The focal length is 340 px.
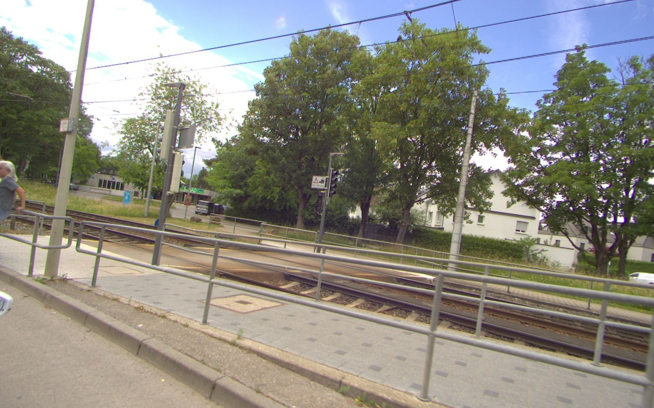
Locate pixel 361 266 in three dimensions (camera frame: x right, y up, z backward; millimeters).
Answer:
(1241, -1890, -12468)

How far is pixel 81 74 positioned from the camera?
5189 mm

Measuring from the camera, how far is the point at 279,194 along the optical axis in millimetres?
36344

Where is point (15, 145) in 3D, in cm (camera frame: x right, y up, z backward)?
(-3378, 700, -3623)

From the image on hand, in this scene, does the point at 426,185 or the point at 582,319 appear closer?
the point at 582,319

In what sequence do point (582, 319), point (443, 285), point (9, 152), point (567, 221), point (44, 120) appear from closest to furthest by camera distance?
point (582, 319)
point (443, 285)
point (567, 221)
point (9, 152)
point (44, 120)

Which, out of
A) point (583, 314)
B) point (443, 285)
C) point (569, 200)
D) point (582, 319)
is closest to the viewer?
point (582, 319)

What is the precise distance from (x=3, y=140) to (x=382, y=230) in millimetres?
40984

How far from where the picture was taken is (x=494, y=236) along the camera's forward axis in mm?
40197

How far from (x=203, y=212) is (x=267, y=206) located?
14.4m

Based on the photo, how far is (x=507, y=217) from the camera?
40.2m

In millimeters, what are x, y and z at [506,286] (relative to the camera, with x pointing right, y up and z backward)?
(6893, -2720, -13030)

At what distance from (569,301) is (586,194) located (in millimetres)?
8785

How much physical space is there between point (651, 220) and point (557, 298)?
936cm

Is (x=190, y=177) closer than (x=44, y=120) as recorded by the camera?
Yes

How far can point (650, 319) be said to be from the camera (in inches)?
376

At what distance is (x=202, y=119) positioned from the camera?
27.0 metres

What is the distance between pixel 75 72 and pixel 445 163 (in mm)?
15914

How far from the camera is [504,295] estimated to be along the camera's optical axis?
34.0 ft

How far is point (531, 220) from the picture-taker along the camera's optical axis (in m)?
40.0

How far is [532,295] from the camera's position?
11.1 m

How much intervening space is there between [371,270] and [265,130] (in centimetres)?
1354

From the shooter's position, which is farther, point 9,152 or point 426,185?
point 9,152
